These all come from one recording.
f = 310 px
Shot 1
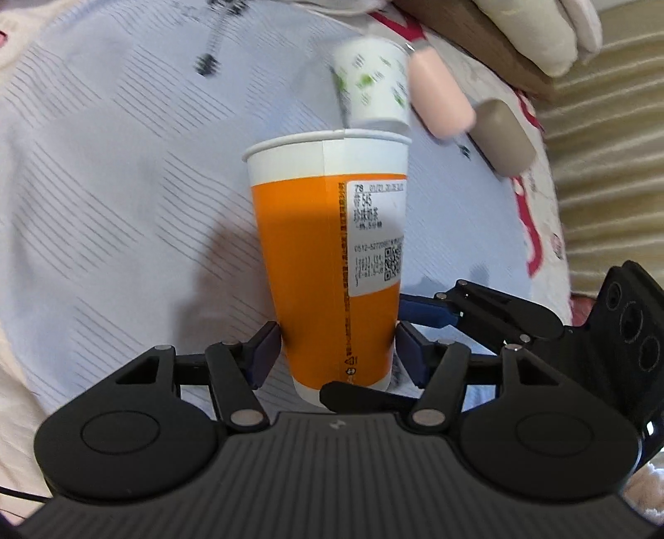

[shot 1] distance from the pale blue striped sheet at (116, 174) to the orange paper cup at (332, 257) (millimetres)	144
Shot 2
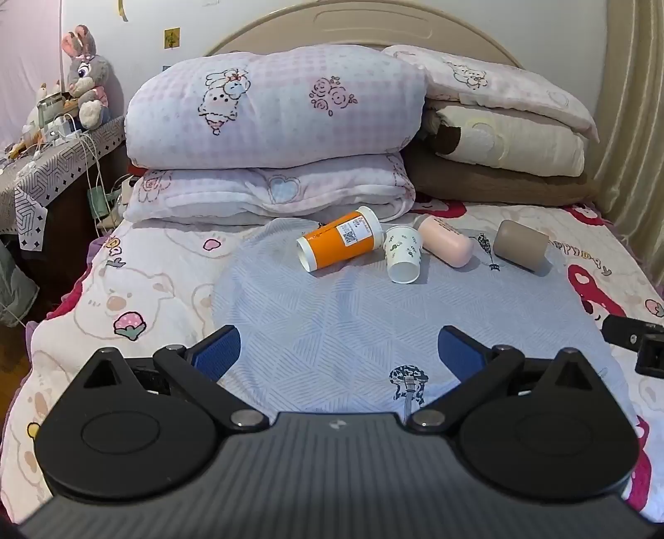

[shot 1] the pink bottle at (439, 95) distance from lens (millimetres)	276
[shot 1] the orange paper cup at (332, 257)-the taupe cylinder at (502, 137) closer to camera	orange paper cup
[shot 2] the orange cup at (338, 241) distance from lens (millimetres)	504
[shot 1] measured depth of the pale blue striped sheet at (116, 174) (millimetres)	146
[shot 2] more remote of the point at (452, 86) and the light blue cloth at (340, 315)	point at (452, 86)
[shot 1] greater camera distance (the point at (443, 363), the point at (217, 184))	point at (217, 184)
